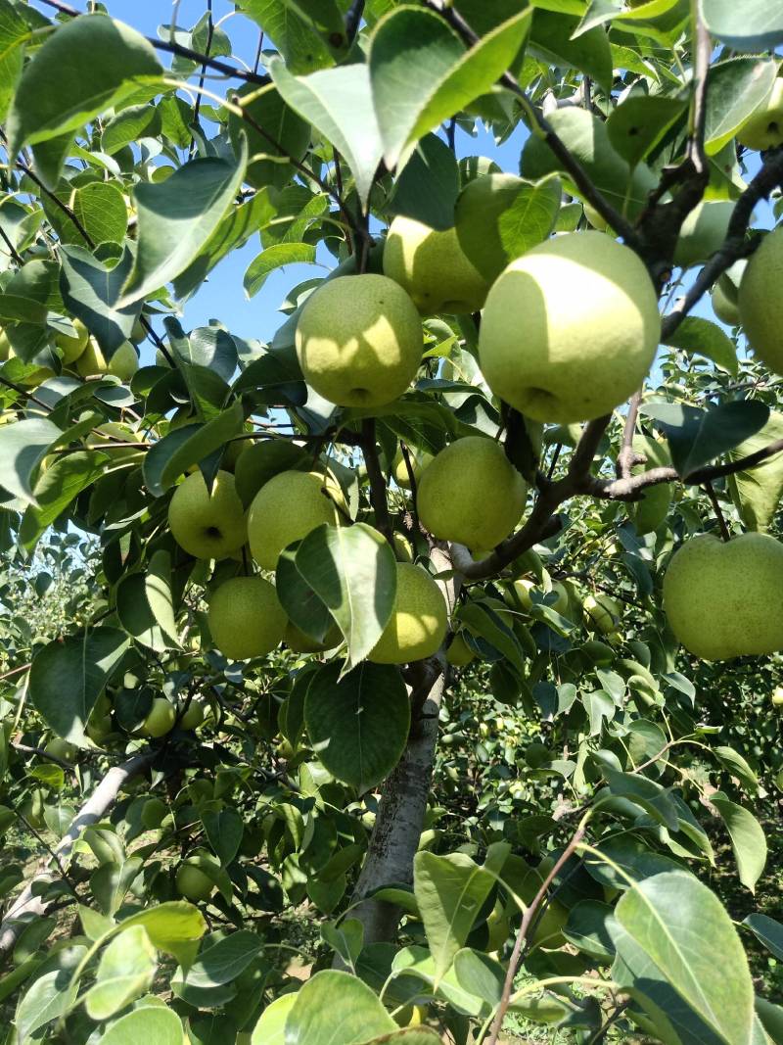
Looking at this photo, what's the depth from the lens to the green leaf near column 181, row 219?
Maybe 21.2 in.
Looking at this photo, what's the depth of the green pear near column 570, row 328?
Maybe 19.8 in.
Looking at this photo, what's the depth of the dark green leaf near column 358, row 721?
Maybe 29.1 in.
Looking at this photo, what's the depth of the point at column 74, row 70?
Maybe 20.7 in.
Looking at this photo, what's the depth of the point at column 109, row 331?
Maybe 29.9 in.
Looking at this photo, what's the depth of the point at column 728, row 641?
Maybe 29.0 in.
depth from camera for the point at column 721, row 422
Looks like 24.4 in.
